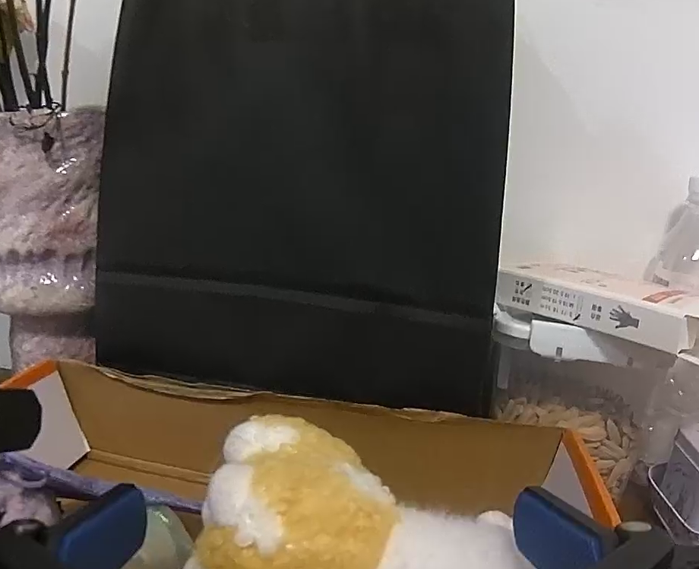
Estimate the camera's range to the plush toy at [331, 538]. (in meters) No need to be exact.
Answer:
0.13 meters
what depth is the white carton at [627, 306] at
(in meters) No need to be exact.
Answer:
0.27 meters
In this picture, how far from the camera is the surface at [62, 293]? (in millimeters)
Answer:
358 millimeters
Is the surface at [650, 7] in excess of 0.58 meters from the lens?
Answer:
No
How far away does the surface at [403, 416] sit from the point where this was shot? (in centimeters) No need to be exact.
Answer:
30 centimeters
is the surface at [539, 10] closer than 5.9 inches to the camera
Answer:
No
